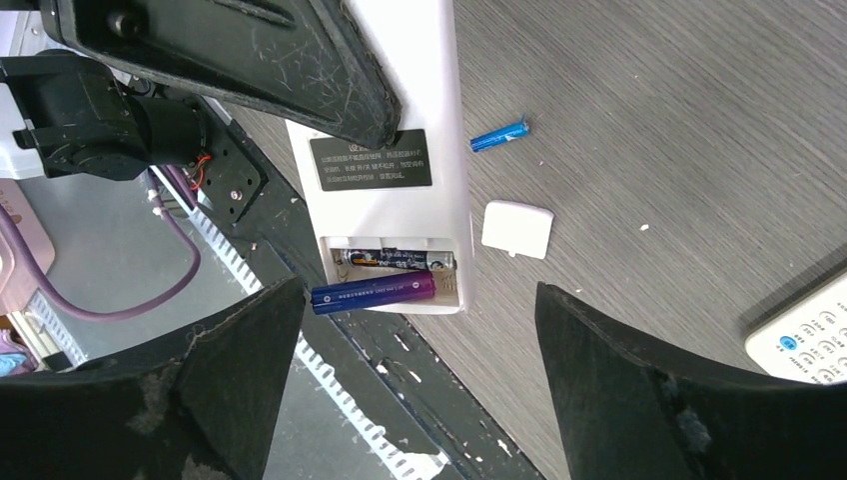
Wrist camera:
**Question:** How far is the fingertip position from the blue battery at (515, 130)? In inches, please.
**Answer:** ~7.3 inches.

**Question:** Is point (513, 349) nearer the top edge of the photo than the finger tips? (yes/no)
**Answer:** No.

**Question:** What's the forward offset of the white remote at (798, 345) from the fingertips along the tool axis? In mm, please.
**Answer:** ~27 millimetres.

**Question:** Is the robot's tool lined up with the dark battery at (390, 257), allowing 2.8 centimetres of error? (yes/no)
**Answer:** Yes.

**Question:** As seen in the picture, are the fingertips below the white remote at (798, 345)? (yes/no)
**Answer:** No.

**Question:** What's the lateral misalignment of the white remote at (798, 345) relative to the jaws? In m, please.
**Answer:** 0.214 metres to the right.

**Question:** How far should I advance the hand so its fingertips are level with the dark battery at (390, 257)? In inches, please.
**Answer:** ~0.3 inches.

